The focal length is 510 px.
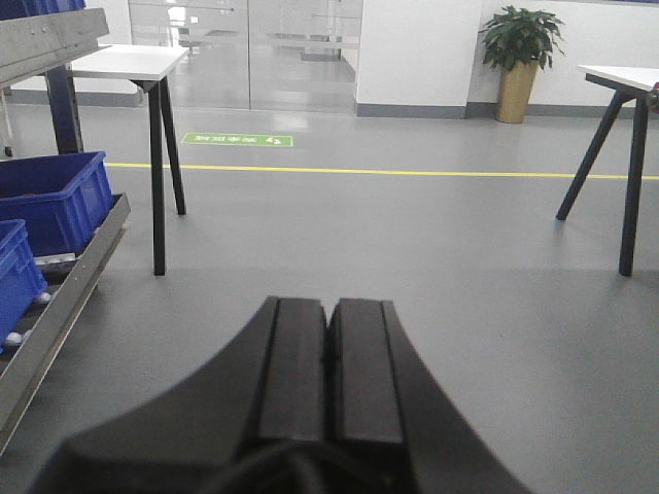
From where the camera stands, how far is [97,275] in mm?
1364

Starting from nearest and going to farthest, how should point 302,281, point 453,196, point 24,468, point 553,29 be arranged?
point 24,468, point 302,281, point 453,196, point 553,29

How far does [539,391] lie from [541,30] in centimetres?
356.7

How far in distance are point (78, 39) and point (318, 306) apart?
135.1 centimetres

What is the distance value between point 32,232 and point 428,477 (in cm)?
142.4

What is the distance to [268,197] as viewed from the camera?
2.656 meters

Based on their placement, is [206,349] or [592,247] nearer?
[206,349]

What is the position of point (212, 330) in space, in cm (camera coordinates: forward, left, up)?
(160.5, 33.2, -33.9)

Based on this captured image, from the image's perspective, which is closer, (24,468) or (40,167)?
(24,468)

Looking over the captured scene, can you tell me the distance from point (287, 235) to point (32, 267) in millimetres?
1226

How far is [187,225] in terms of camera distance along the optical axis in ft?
7.532

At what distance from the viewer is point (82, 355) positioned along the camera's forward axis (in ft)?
4.859

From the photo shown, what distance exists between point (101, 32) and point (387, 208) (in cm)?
157.6

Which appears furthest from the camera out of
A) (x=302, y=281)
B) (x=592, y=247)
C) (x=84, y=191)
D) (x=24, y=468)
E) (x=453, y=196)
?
(x=453, y=196)

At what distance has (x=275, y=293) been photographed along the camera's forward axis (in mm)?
1817

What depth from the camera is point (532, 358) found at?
1560mm

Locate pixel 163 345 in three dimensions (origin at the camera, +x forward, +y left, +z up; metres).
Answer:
(1.536, 0.466, -0.368)

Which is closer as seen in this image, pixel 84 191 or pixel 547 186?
pixel 84 191

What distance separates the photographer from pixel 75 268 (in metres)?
1.222

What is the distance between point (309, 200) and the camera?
2636 millimetres

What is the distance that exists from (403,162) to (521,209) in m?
0.898

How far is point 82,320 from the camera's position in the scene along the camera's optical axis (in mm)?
1623

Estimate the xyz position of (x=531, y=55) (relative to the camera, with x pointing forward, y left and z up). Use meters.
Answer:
(4.188, -1.757, 1.385)
